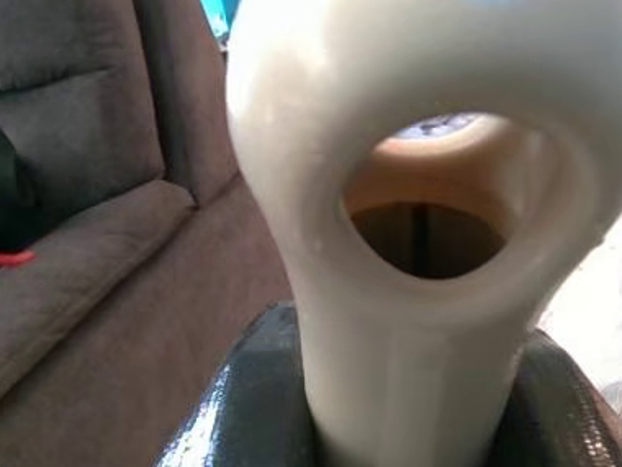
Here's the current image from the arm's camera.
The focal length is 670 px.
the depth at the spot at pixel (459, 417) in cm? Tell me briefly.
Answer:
Somewhere near 6.3 centimetres.
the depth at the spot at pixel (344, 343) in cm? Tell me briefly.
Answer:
Somewhere near 6.0 centimetres.
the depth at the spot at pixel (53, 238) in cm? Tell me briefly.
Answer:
Somewhere near 91.4 centimetres.
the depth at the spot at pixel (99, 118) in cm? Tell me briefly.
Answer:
Somewhere near 94.6 centimetres.
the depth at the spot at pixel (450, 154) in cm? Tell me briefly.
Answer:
Somewhere near 6.6 centimetres.
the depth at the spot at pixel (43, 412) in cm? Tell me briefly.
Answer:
Somewhere near 82.7 centimetres.
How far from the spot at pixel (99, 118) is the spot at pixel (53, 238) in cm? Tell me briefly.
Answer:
The distance is about 17.7 centimetres.
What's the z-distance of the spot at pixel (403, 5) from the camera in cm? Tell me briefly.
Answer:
The depth is 5.8 centimetres.
